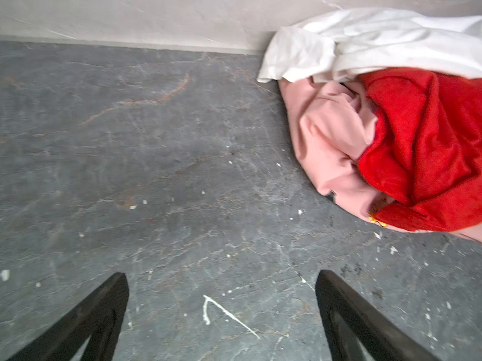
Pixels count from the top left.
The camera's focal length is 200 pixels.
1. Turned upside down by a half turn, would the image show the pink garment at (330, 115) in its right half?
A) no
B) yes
A
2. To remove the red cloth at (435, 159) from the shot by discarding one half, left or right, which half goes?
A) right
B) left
A
